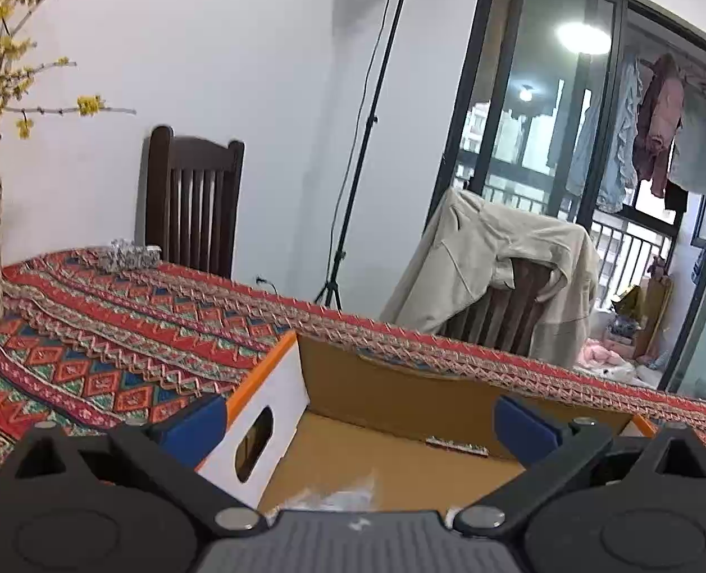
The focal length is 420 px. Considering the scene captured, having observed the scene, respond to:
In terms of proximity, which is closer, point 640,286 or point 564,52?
point 564,52

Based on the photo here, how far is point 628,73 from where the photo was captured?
78.11 inches

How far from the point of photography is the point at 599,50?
1.640m

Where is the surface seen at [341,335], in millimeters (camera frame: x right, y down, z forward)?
(-15, 63, 542)

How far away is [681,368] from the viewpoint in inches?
75.51

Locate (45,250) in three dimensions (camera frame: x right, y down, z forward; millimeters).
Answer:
(-482, -59, 530)

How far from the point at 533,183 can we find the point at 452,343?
160.9 centimetres

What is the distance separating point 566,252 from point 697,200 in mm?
3157

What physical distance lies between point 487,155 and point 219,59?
134.4cm

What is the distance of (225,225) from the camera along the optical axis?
1090 mm

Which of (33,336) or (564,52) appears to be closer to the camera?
(33,336)

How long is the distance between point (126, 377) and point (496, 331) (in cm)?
102.4

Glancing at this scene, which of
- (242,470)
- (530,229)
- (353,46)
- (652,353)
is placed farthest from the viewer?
(652,353)

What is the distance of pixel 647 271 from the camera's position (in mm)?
3340

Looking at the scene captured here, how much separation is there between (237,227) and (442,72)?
3.808ft

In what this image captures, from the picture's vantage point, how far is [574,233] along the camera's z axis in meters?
1.050

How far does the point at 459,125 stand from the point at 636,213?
8.243 ft

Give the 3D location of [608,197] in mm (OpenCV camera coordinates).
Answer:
(1533, -545, 2159)

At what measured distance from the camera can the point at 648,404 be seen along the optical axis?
52.2 cm

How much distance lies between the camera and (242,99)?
1058 mm

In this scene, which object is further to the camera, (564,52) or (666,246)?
(666,246)

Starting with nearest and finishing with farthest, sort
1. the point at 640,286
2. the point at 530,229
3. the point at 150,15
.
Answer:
the point at 150,15 < the point at 530,229 < the point at 640,286

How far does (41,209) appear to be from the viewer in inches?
19.72
